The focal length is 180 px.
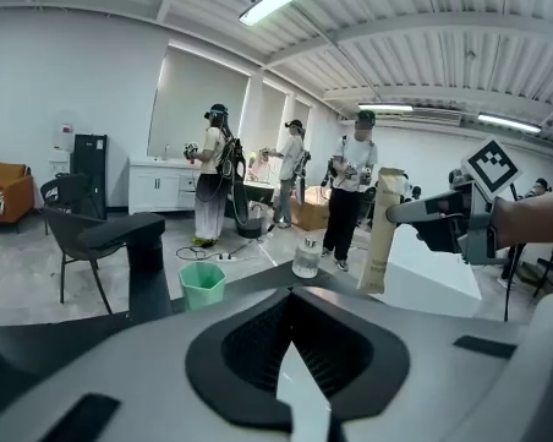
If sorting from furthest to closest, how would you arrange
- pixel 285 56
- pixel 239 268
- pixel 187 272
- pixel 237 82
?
pixel 237 82 > pixel 285 56 > pixel 239 268 > pixel 187 272

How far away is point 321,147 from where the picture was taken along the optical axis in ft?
15.15

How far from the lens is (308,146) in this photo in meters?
4.33

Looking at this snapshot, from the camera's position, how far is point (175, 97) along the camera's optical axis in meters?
2.22

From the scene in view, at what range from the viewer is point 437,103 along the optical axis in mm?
2595

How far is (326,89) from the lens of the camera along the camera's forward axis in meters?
3.62

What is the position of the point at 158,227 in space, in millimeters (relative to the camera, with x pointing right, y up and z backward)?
(-142, -10, -203)

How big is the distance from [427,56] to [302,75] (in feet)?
7.78

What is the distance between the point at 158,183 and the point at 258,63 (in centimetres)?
259.1

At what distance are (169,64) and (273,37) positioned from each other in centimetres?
160.8

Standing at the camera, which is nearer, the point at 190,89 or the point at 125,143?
the point at 125,143

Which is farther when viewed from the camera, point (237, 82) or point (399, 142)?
point (399, 142)

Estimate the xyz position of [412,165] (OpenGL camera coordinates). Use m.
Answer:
(3.343, 1.288, -3.740)

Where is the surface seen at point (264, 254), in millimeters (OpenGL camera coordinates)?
(-130, -369, -2052)

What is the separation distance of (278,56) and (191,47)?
4.638 feet

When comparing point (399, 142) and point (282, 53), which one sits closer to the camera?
point (282, 53)

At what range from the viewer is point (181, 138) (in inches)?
99.75

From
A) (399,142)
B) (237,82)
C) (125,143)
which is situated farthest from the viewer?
(399,142)

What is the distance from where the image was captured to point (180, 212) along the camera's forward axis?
2.68m

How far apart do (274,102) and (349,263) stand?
3.36m

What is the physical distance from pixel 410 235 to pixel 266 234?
1.76 m

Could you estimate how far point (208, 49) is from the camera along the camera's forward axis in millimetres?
2124

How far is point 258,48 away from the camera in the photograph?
7.659 feet
